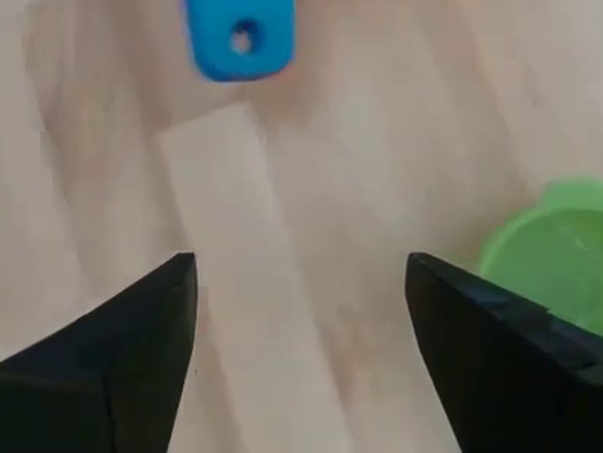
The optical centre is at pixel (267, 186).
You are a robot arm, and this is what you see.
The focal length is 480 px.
Question: Provide the 3D position vector of the green cup in the camera's frame, axes x right, y down, z forward, in inches.
Answer: 4.2, 1.1, 6.0

Question: Along the camera's axes (x right, y down, z forward), how many inches is the light blue handle from the gripper's fingertips in x, in y, and in z? Make each value positive if it lies on that axis's positive side of the fingertips.
Answer: -0.7, -2.9, 1.4

